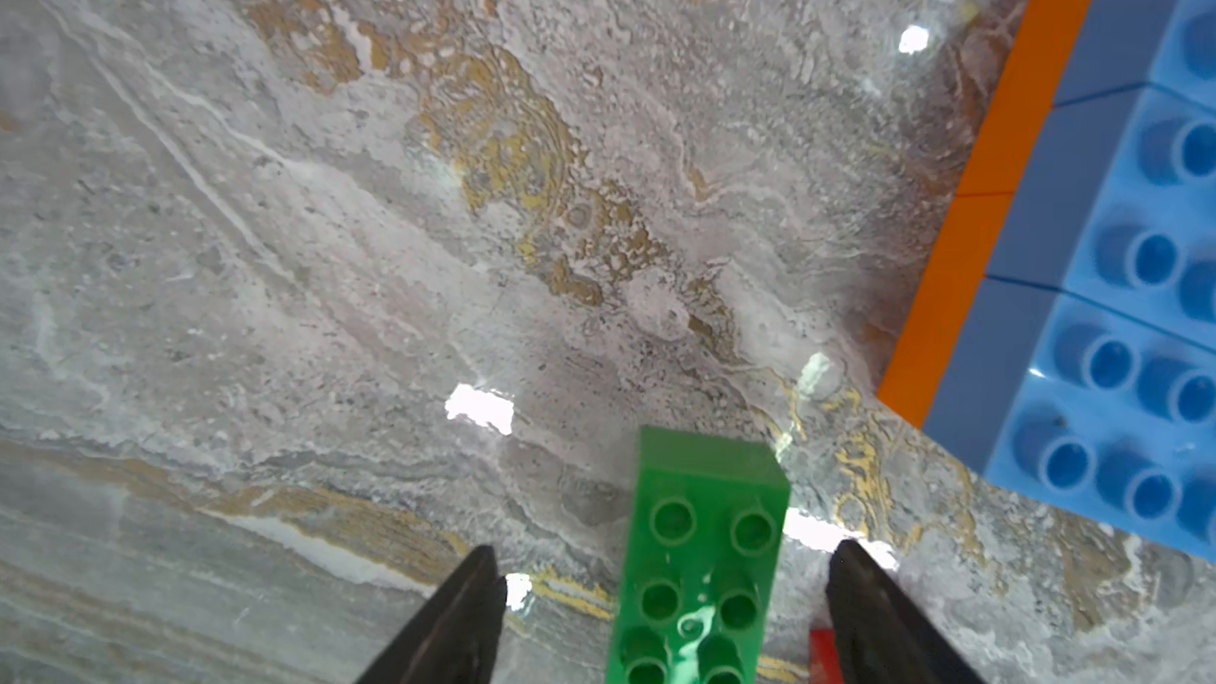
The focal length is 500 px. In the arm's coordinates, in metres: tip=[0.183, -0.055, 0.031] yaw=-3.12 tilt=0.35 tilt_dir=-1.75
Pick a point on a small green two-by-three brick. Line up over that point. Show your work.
Small green two-by-three brick: pixel (702, 500)
Spot straight below the gripper: (667, 546)
Gap right in the picture ~ 0.007 m
Gap up in the picture ~ 0.009 m
Picture right, in the arm's axes = (cos(yaw), sin(yaw)) = (cos(-3.12), sin(-3.12)) = (-1.000, -0.022)
Picture up, in the arm's axes = (-sin(yaw), cos(yaw)) = (0.022, -1.000)
Move = gap right * picture right + gap up * picture up = 0.007 * (-1.000, -0.022) + 0.009 * (0.022, -1.000) = (-0.007, -0.009) m
Target = tip + move = (0.183, -0.055) + (-0.007, -0.009) = (0.176, -0.064) m
Distance to move = sqrt((-0.007)**2 + (-0.009)**2) = 0.011 m
Lined up to begin with (within 0.02 m)? 0.011 < 0.02, so yes
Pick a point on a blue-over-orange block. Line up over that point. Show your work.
Blue-over-orange block: pixel (1194, 215)
Spot straight below the gripper: (667, 546)
Gap right in the picture ~ 0.082 m
Gap up in the picture ~ 0.061 m
Picture right, in the arm's axes = (cos(yaw), sin(yaw)) = (cos(-3.12), sin(-3.12)) = (-1.000, -0.022)
Picture up, in the arm's axes = (-sin(yaw), cos(yaw)) = (0.022, -1.000)
Move = gap right * picture right + gap up * picture up = 0.082 * (-1.000, -0.022) + 0.061 * (0.022, -1.000) = (-0.081, -0.063) m
Target = tip + move = (0.183, -0.055) + (-0.081, -0.063) = (0.102, -0.118) m
Distance to move = sqrt((-0.081)**2 + (-0.063)**2) = 0.103 m
Lined up to begin with (within 0.02 m)? 0.103 >= 0.02, so no
